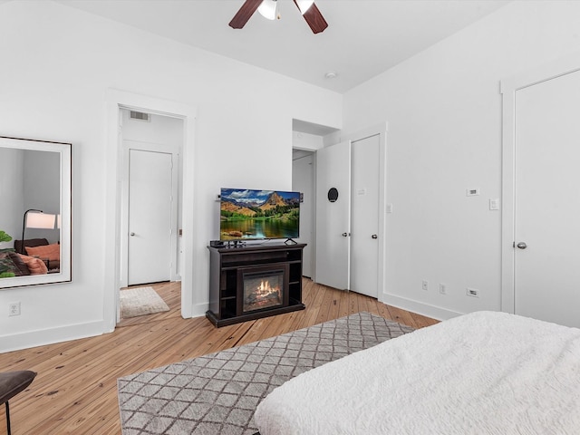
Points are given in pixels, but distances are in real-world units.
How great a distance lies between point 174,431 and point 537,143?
3458 mm

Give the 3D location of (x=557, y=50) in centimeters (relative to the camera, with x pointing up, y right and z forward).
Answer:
(142, 227, 254)

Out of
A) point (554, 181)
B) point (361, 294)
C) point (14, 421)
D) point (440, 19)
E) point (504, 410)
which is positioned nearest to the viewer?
point (504, 410)

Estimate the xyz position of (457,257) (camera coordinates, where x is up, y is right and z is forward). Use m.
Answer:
(-0.43, 1.80, 3.23)

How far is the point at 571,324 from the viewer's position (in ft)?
7.92

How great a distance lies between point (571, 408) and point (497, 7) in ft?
11.3

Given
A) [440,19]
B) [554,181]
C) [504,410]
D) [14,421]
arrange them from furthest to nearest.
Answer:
[440,19]
[554,181]
[14,421]
[504,410]

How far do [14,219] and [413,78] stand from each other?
4.35 metres

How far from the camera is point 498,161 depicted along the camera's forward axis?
2.89 m

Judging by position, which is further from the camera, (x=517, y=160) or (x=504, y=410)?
(x=517, y=160)

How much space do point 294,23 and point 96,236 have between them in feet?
9.54

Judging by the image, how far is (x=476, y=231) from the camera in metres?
3.06

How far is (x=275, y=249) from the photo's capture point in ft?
11.5

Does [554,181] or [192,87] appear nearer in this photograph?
[554,181]

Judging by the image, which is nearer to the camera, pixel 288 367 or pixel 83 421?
pixel 83 421

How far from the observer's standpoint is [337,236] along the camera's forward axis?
4715 millimetres

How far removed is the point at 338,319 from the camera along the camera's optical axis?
3.33m

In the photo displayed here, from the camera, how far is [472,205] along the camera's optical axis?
3.10 metres

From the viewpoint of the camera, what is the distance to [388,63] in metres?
3.85

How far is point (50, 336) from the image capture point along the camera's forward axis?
268 centimetres

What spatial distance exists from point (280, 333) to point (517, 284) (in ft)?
7.38

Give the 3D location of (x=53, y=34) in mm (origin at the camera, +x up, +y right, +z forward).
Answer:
(1654, -2138, 2717)

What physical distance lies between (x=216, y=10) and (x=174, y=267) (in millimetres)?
3844
